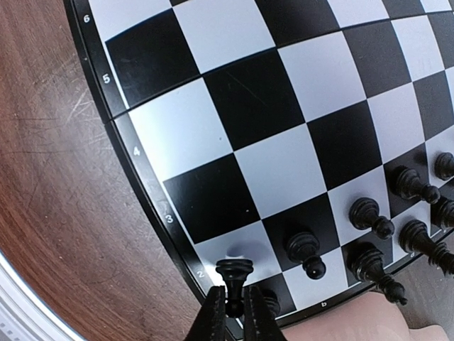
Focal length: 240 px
What is the two-direction offset between the gripper axis and the black chessman at pixel x=364, y=209? Tell me briefly.
=> 58 mm right and 32 mm up, then it's aligned.
